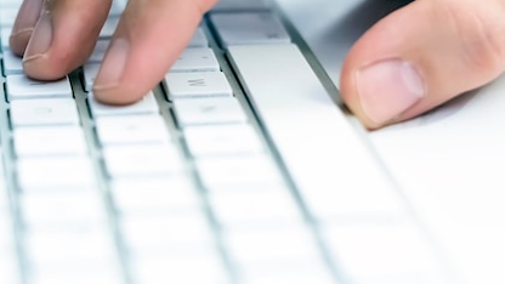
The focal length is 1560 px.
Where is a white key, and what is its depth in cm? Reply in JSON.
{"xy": [308, 125], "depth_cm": 34.1}
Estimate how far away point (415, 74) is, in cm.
35.1
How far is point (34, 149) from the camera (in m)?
0.328
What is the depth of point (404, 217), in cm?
30.9
